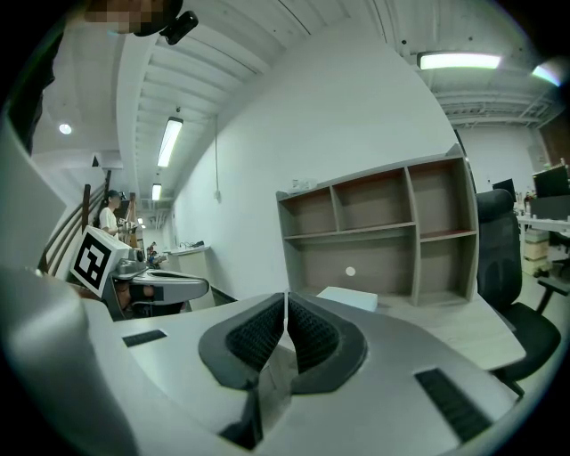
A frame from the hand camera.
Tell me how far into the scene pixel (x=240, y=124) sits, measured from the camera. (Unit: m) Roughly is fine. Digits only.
1.16
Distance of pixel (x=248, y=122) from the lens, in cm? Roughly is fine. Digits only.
108
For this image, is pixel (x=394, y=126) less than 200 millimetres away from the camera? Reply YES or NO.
NO
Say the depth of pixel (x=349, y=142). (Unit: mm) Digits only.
605
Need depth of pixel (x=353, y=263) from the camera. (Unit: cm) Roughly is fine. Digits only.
65
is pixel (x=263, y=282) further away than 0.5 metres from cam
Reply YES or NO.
YES
